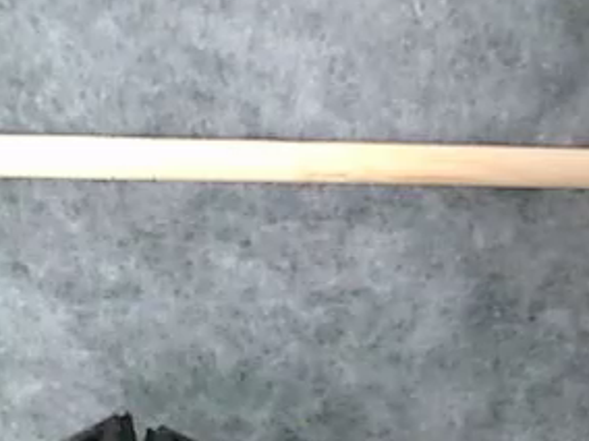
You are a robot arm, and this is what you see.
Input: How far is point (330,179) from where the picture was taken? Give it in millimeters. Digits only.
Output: 134
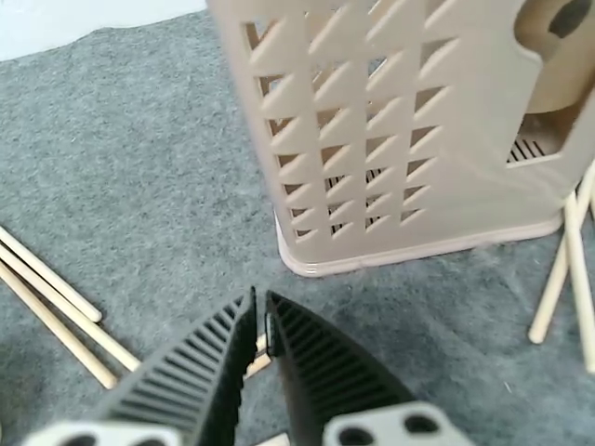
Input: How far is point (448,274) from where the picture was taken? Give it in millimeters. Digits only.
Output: 186
